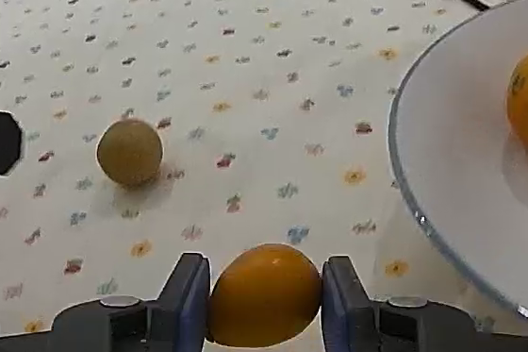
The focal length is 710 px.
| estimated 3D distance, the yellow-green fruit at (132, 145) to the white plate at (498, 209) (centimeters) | 14 |
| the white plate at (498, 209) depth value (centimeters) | 21 |
